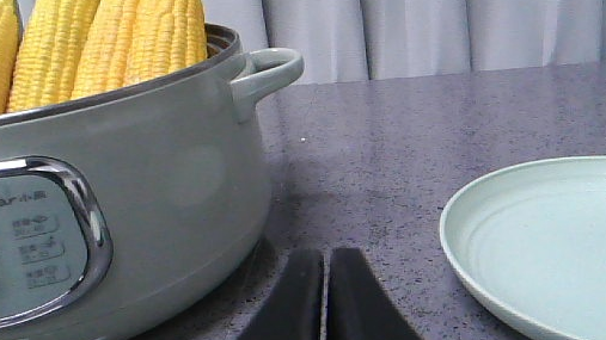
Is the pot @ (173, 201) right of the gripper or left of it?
left
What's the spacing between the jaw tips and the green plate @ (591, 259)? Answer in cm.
25.5
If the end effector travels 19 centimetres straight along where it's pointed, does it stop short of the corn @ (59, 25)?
yes
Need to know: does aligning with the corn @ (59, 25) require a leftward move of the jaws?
yes
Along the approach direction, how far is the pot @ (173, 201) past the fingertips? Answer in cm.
15.4
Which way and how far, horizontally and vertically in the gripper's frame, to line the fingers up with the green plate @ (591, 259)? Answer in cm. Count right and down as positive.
(14.7, 10.4)
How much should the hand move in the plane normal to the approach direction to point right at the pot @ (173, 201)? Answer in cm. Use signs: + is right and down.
(-7.1, 5.5)
